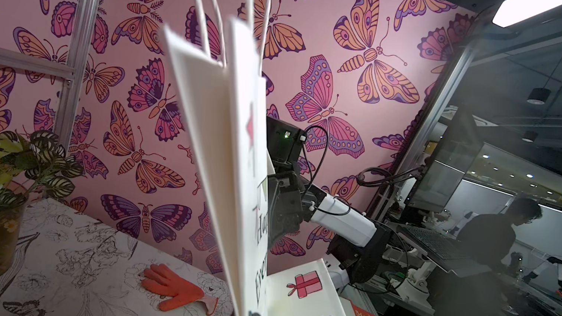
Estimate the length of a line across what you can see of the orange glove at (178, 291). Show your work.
Physical size ≈ 9.8 cm
Edges: (166, 311), (186, 280)
Size in the image = sqrt((186 - 166)^2 + (311 - 280)^2) = 37 px
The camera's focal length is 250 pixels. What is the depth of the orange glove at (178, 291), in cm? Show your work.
Distance from the camera = focal length * physical size / size in the image = 250 * 9.8 / 37 = 66.2 cm
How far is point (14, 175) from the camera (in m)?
0.557
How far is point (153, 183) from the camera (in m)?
0.825
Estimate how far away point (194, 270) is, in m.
0.798
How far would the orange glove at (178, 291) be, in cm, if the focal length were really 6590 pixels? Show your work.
Distance from the camera = focal length * physical size / size in the image = 6590 * 9.8 / 37 = 1745.5 cm
